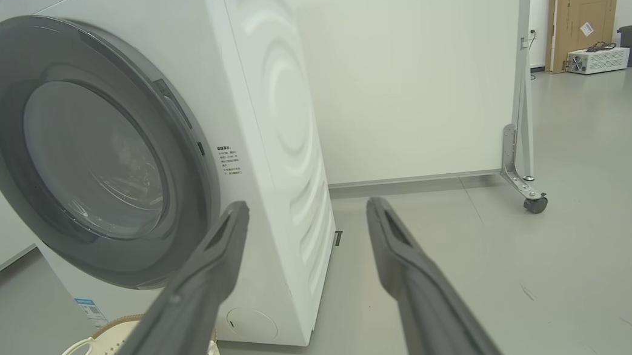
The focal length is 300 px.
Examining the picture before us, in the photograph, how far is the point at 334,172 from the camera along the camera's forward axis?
3.733 ft

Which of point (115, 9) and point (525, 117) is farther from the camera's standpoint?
point (525, 117)

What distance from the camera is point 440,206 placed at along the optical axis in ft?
3.429

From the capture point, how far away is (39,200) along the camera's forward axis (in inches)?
21.97

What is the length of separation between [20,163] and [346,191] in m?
0.978

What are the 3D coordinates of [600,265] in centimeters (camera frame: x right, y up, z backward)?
(65.8, -20.3, -68.5)

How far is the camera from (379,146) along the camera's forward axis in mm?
1073

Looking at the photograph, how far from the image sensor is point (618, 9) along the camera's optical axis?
87.50 inches

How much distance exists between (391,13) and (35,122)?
2.996ft

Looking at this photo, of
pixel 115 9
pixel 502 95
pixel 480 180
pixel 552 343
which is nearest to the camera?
pixel 115 9

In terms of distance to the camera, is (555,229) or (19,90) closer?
(19,90)

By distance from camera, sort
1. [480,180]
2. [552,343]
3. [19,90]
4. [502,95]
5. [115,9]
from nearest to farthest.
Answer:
1. [115,9]
2. [19,90]
3. [552,343]
4. [502,95]
5. [480,180]

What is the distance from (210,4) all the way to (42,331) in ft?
3.435

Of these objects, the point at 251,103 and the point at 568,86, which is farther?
the point at 568,86

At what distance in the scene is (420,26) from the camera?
892mm

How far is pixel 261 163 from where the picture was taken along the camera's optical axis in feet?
1.520

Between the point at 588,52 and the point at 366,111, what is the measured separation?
2.366 m

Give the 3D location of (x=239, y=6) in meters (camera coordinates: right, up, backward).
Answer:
(-0.109, 0.244, -0.415)

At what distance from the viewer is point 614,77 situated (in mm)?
2053

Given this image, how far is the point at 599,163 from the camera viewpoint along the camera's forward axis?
108.4 centimetres

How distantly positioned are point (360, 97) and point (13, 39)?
33.42 inches

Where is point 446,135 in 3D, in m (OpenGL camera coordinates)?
(0.447, 0.145, -1.026)

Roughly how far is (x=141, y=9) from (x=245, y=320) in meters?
0.564
